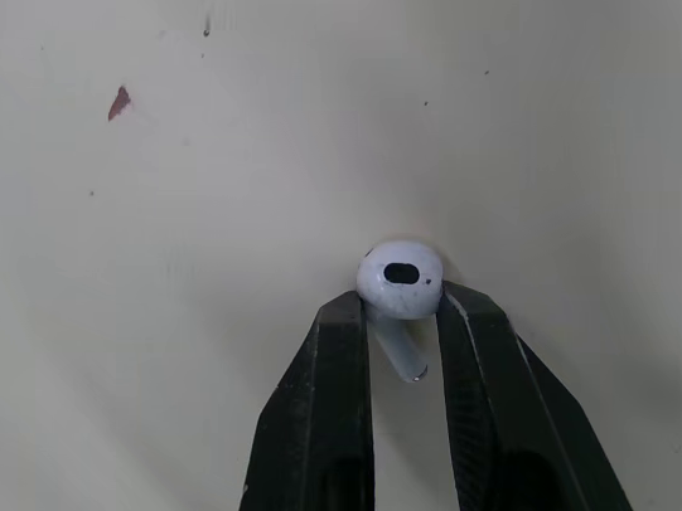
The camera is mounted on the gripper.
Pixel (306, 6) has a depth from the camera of 88 mm.
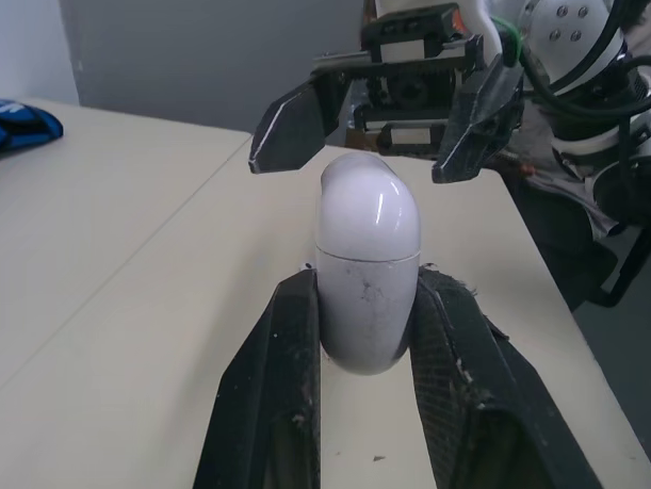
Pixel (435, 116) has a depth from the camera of 155 mm.
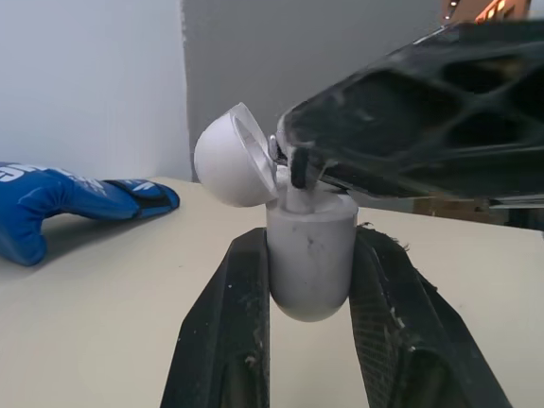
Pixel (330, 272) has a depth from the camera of 79 mm.
